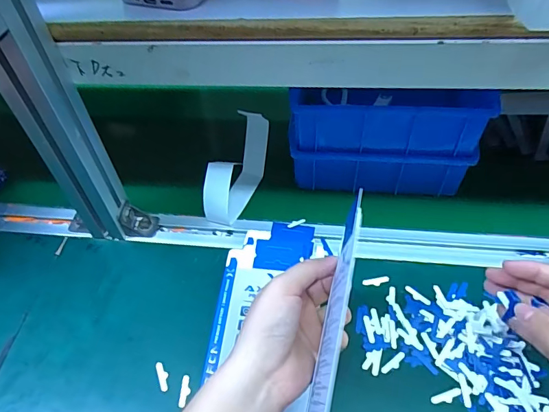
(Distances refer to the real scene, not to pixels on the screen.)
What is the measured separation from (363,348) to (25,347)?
0.321 m

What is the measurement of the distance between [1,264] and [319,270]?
0.371 meters

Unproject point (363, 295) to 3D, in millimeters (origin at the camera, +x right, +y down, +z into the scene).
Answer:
(87, 88, 416)

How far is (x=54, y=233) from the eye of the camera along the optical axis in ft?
1.562

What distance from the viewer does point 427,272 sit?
0.428 m

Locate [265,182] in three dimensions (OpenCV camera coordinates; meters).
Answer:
(-0.011, -0.029, 0.526)

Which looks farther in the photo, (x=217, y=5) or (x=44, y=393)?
(x=44, y=393)

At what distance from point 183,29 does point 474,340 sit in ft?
1.159

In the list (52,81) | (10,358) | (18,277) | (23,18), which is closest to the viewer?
(23,18)

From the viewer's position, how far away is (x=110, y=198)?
1.434 ft

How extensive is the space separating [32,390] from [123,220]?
0.182 metres

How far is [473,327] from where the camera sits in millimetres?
378

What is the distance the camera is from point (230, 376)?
281 millimetres

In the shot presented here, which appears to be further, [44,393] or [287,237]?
[287,237]

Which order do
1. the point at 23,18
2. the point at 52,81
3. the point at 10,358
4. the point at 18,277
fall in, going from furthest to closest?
the point at 18,277 > the point at 10,358 > the point at 52,81 > the point at 23,18

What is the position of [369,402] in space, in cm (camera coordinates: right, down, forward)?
(7.9, 16.5, 35.4)

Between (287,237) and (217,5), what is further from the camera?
(287,237)

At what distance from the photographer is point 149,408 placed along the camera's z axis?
35.6cm

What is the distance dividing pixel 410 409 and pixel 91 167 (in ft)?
1.172

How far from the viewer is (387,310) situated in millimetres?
404

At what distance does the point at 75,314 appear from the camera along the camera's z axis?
0.413 m

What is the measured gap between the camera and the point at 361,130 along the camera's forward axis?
0.431 metres

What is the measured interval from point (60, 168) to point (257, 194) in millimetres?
221
